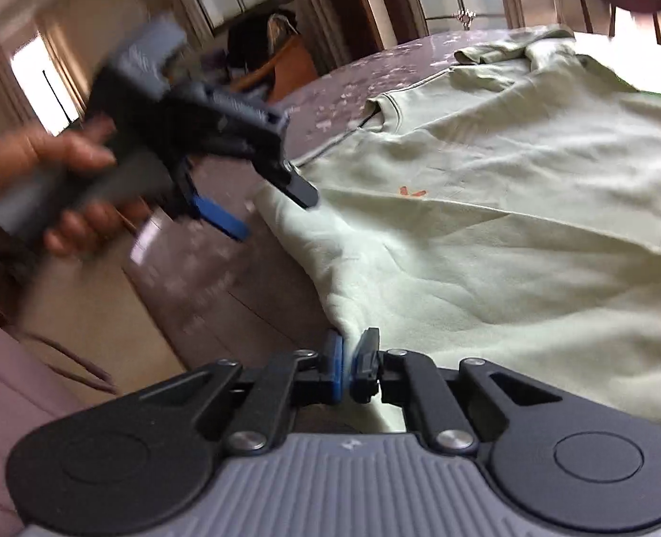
Input: Next: point (x=444, y=107) or point (x=90, y=146), which is closer to the camera? Reply in plain English.
Output: That would be point (x=90, y=146).
Input: Give the depth of point (x=149, y=60) relative to the camera. Reply in plain English.
Output: The depth is 20.0 cm.
Input: Estimate how far from the lens point (x=343, y=95) is. Reply in plain English.
Output: About 57.2 cm.
Input: checking depth order, point (x=418, y=445) or point (x=165, y=162) nearer the camera? Reply in plain English.
Output: Point (x=418, y=445) is closer.
Input: How far back from the lens is point (x=445, y=17)? Reply in plain English.
Output: It's roughly 208.8 cm from the lens.
Input: Can you estimate how far point (x=418, y=445) is from point (x=149, y=60)? Reply in plain English.
Output: Close to 27.5 cm.
